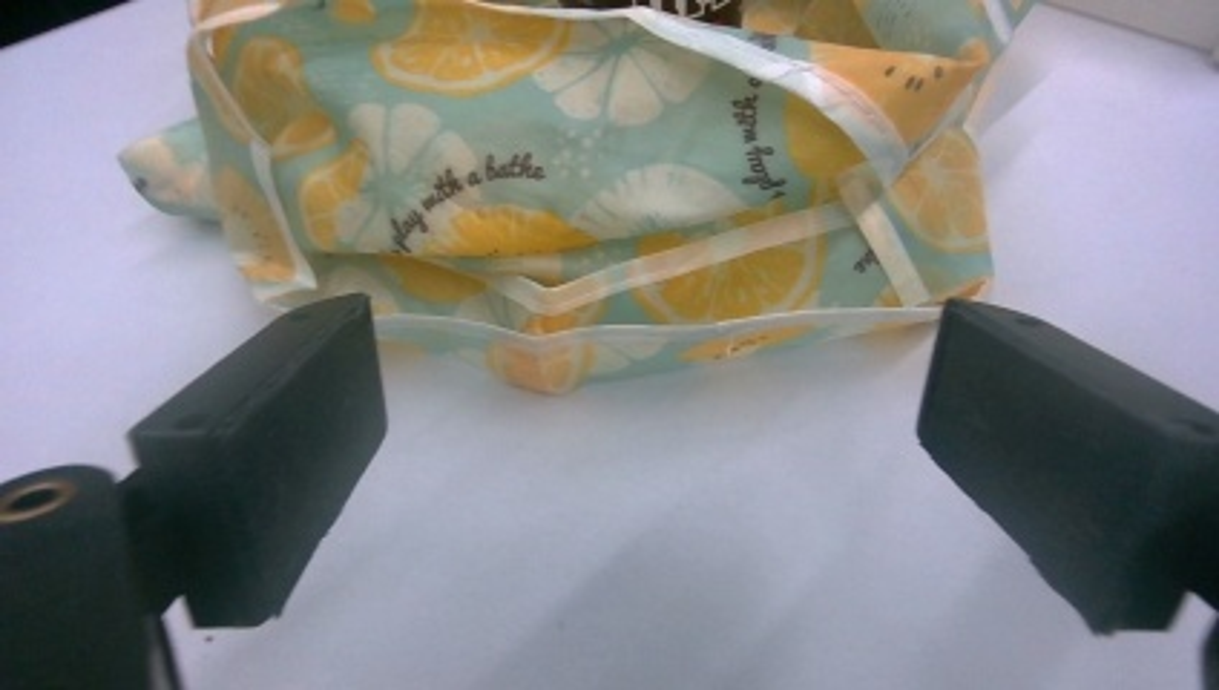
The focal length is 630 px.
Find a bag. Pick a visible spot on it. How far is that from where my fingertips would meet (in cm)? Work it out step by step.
Where the fingertips would meet: pixel (665, 356), depth ~ 11.2 cm
Bag: pixel (619, 194), depth ~ 13.9 cm
Ahead = object depth - fingertip depth = 13.9 - 11.2 = 2.7 cm
Right of the fingertips ~ -0.8 cm
Down from the fingertips ~ -3.6 cm
Straight-line distance = sqrt(ahead**2 + right**2 + down**2) = sqrt(2.7**2 + (-0.8)**2 + (-3.6)**2) = 4.6 cm
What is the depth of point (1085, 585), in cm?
6.9
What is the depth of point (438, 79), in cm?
14.7
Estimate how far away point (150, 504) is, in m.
0.062
